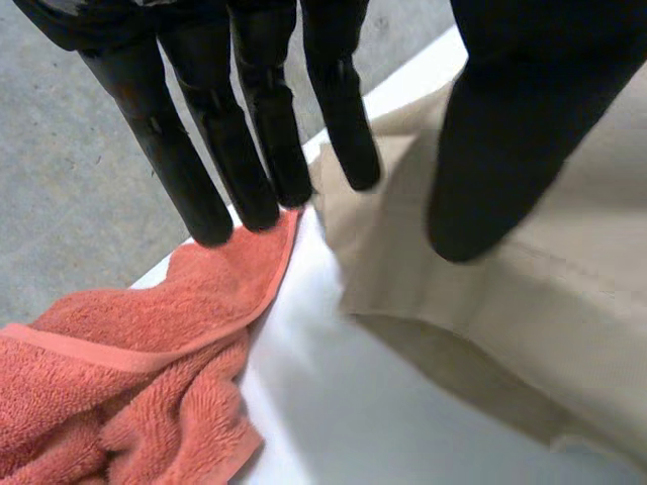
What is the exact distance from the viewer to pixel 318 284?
257mm

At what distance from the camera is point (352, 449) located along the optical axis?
0.157 m

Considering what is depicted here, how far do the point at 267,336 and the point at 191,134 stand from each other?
39.9cm

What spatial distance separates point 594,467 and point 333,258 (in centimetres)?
18.2

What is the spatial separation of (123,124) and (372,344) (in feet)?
1.546

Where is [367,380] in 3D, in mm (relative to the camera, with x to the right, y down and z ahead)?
(19, 61, 179)

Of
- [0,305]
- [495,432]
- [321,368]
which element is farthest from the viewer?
[0,305]

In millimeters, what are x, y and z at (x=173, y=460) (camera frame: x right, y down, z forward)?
(-65, 92, 169)

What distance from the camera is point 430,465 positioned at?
13.9 cm

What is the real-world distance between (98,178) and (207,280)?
1.152 feet

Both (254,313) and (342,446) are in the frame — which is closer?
(342,446)

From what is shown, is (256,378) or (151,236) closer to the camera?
(256,378)

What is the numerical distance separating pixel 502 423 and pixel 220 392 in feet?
0.398

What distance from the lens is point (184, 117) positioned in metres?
0.536

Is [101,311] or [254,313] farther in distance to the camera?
[254,313]

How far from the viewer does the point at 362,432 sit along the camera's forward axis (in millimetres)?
160

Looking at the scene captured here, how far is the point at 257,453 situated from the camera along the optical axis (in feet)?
0.577

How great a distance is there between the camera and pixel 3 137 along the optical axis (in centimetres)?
46.0

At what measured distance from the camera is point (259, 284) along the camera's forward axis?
0.934 feet

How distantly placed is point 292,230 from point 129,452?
0.629ft

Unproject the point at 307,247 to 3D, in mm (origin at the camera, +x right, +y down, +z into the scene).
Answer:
(-13, 1, 306)

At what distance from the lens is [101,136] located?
0.501 m

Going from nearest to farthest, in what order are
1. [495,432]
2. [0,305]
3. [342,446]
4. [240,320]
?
1. [495,432]
2. [342,446]
3. [240,320]
4. [0,305]
